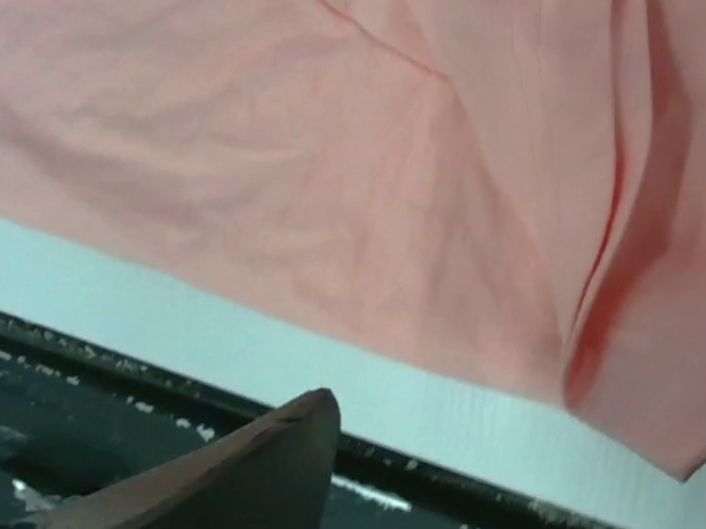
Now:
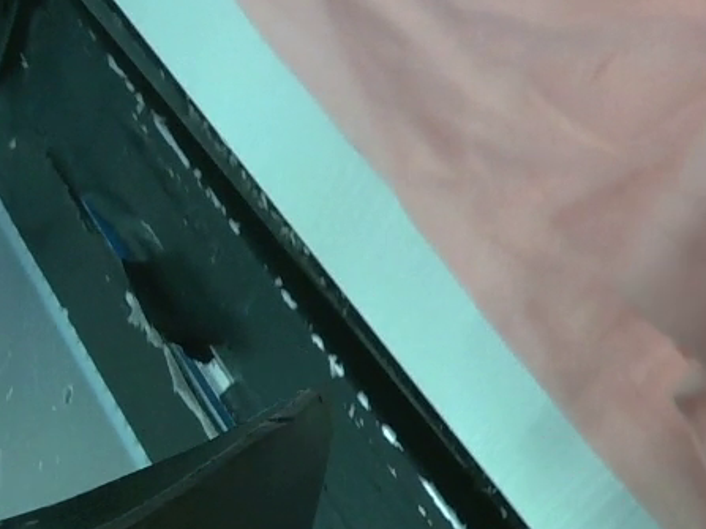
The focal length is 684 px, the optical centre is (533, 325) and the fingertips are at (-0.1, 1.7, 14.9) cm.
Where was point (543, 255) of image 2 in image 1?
[294, 251]
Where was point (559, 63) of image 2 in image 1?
[227, 118]
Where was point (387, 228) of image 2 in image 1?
[183, 305]
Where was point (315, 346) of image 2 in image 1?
[182, 427]
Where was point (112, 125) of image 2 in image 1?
out of view
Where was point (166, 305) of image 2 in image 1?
[51, 475]
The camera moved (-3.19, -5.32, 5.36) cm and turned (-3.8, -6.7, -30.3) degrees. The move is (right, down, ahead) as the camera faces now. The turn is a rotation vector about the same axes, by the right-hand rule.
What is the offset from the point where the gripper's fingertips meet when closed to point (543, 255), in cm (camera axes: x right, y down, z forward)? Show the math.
In image 1: (294, 251)
Lens distortion: small
Corrected for the turn = (294, 251) rotated by (3.8, 6.7, 30.3) degrees = (454, 120)
Parallax in y = 120 - 255 = -135 px
Pixels from centre = 120 - 325 = -205 px
Depth = (focal length * move down - pixels from centre * move ahead) / parallax = (684 * (-5.32) - (-205) * 5.36) / (-135) = (-3638.88 - (-1098.8)) / (-135) = -2540.08 / (-135) = 18.8 cm
Right of the camera = (x - centre x) * depth / focal length = (543 - 533) * 18.8 / 684 = 0.3 cm
Down from the camera = (y - centre y) * depth / focal length = (255 - 325) * 18.8 / 684 = -1.9 cm
From the fingertips = (right, down, depth) - fingertips = (0.3, -1.9, 18.8) - (-0.1, 1.7, 14.9) = (0.4, -3.6, 3.9) cm
Between the fingers? no
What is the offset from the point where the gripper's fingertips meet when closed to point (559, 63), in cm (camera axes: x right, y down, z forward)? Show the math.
In image 1: (227, 118)
Lens distortion: small
Corrected for the turn = (227, 118) rotated by (3.8, 6.7, 30.3) degrees = (462, -29)
Parallax in x = 462 - 559 = -97 px
Pixels from centre = 462 - 533 = -71 px
Depth = (focal length * move right - pixels from centre * move ahead) / parallax = (684 * (-3.19) - (-71) * 5.36) / (-97) = (-2181.96 - (-380.56)) / (-97) = -1801.4 / (-97) = 18.6 cm
Right of the camera = (x - centre x) * depth / focal length = (559 - 533) * 18.6 / 684 = 0.7 cm
Down from the camera = (y - centre y) * depth / focal length = (63 - 325) * 18.6 / 684 = -7.1 cm
From the fingertips = (right, down, depth) - fingertips = (0.7, -7.1, 18.6) - (-0.1, 1.7, 14.9) = (0.8, -8.8, 3.7) cm
Between the fingers? no
